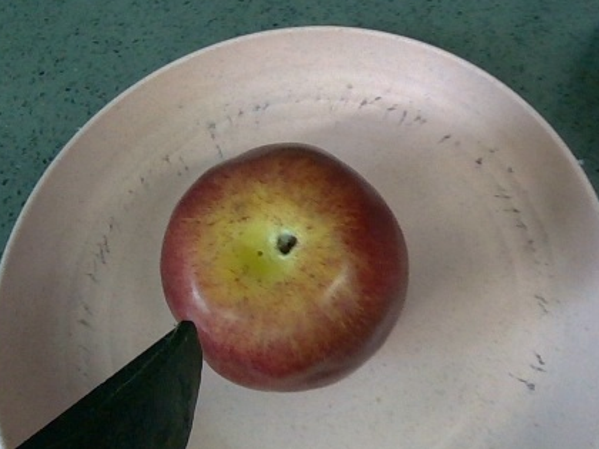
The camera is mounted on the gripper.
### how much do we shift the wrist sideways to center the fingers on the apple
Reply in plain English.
Around 3.4 centimeters to the left.

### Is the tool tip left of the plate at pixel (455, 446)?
yes

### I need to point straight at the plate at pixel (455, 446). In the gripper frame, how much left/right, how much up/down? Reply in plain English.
Go 2.0 centimeters to the right and 10.0 centimeters down.

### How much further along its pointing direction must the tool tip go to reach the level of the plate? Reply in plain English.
Still 5.9 centimeters.

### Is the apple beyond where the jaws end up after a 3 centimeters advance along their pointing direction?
yes

